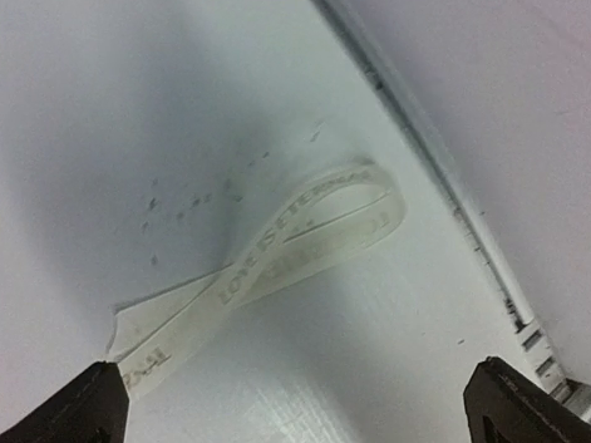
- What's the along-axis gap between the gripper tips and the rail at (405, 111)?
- 0.209 m
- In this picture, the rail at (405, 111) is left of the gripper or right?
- Right
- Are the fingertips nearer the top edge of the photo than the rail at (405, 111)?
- No
